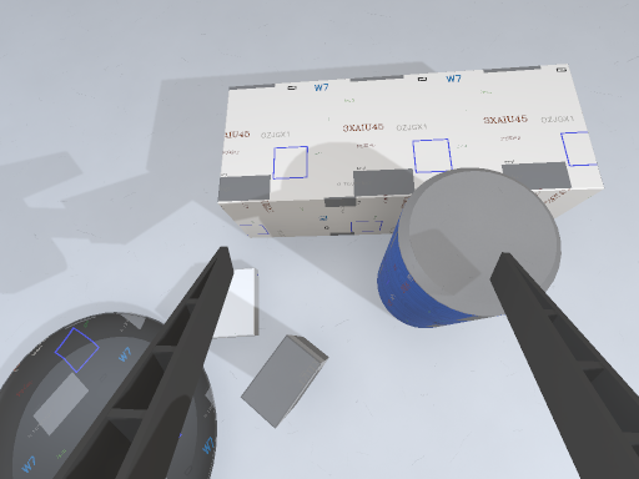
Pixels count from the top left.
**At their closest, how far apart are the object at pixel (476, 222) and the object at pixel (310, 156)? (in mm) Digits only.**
8

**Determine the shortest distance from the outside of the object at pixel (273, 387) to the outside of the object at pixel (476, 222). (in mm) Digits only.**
55

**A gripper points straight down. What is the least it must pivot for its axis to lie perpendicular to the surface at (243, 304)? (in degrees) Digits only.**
0

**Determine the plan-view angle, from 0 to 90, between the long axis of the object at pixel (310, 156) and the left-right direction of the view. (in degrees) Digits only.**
0

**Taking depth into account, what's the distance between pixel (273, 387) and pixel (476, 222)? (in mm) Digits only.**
128

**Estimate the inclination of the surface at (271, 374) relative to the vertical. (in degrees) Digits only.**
90

